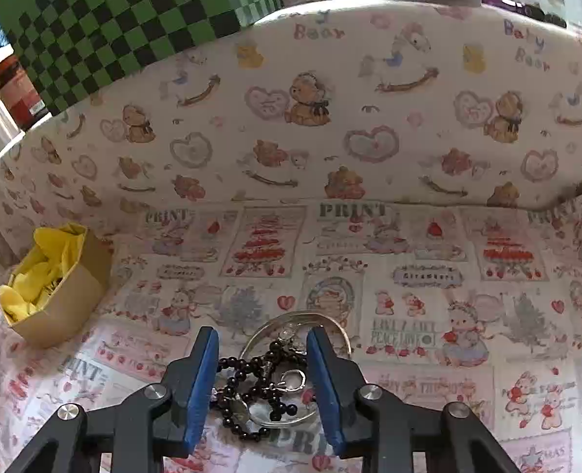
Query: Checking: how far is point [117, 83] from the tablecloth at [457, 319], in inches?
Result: 10.6 in
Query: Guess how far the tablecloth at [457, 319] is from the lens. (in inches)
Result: 5.6 in
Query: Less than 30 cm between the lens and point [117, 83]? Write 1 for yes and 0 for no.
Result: 1
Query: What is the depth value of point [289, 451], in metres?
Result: 0.114 m
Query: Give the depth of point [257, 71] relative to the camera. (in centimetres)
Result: 16.2 cm
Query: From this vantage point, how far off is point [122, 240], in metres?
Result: 0.265 m
